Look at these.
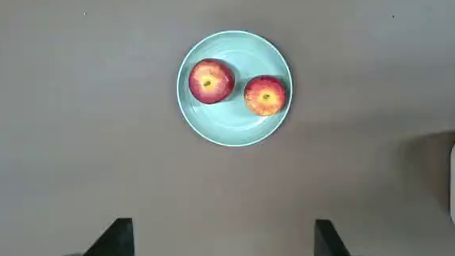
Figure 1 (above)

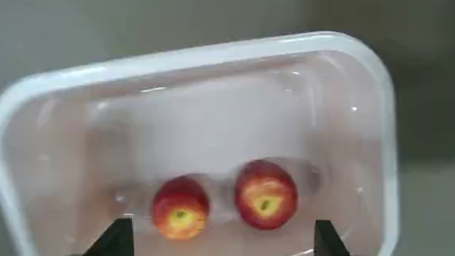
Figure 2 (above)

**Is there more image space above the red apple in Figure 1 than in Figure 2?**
No

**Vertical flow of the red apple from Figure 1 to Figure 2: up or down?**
Down

